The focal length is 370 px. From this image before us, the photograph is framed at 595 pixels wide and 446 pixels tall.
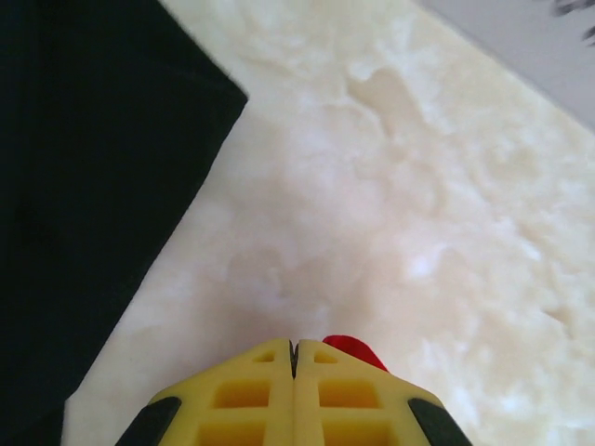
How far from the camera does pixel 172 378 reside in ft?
0.437

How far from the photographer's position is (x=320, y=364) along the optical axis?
0.077m

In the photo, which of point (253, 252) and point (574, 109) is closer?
point (253, 252)

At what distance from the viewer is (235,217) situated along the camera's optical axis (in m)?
0.144

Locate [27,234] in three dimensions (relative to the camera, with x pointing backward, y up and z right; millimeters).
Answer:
(-83, -2, -61)

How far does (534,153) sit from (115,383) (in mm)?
228

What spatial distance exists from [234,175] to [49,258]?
0.235 ft

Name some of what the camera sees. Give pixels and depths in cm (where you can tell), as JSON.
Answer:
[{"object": "black t-shirt", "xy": [84, 186], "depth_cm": 9.5}, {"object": "red t-shirt", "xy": [353, 348]}]

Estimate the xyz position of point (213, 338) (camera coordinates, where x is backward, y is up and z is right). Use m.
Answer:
(-0.139, -0.043, -0.030)

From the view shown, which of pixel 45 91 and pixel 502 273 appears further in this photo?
pixel 502 273

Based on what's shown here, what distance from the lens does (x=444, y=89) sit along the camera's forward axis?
0.181 metres

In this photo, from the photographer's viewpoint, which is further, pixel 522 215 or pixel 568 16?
pixel 522 215

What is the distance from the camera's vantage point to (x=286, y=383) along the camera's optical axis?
0.227 feet

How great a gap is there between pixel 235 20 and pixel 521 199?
0.167 meters

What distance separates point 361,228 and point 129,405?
11.3 cm

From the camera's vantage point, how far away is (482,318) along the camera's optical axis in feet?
0.595

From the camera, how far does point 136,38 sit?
9.9 centimetres

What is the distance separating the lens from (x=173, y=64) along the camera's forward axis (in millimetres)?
105
